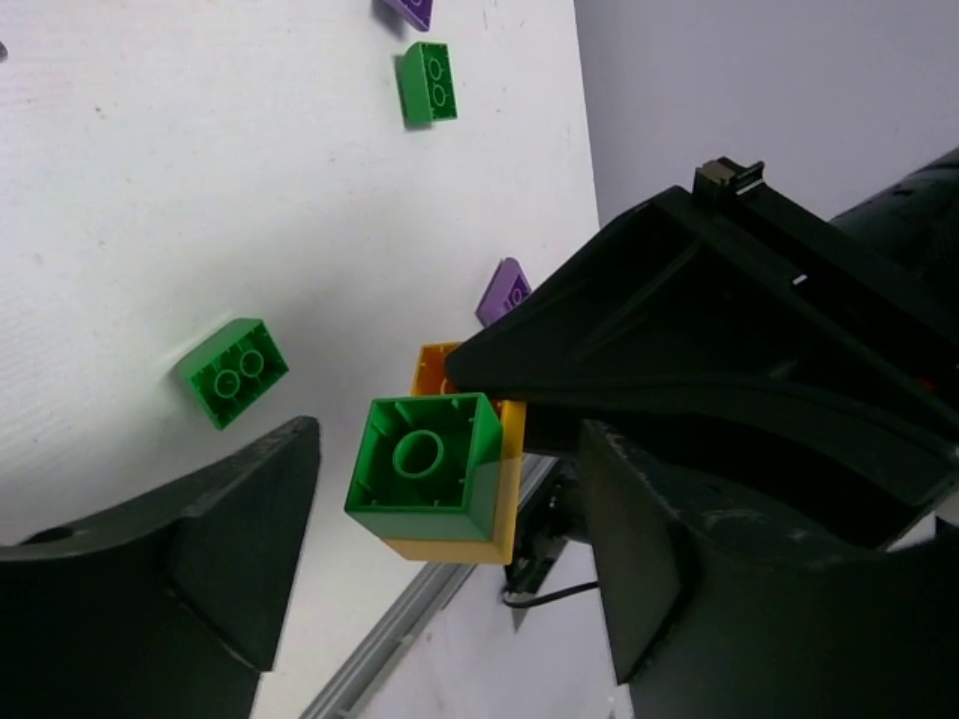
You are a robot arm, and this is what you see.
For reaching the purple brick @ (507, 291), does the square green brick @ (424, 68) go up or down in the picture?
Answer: down
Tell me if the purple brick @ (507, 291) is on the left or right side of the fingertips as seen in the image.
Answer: right
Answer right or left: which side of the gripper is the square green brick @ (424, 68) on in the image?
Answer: left
